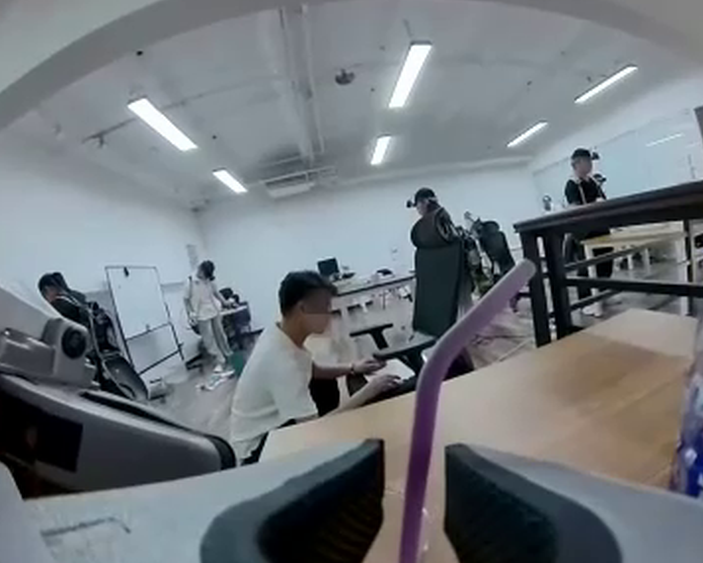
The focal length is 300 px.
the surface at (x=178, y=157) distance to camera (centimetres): 453.1
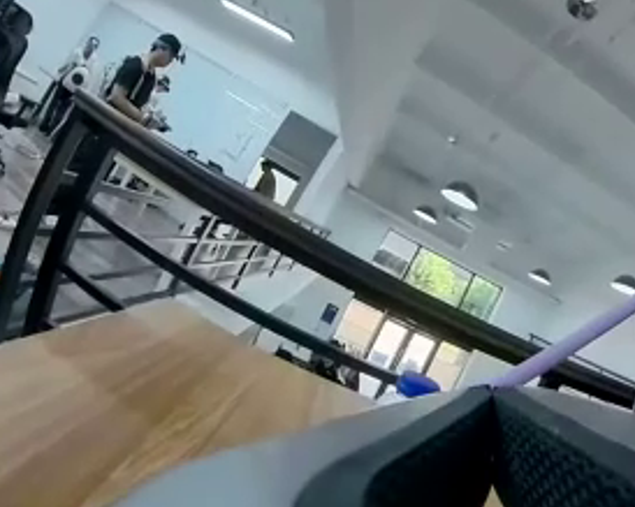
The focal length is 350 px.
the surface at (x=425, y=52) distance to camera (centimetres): 409.0
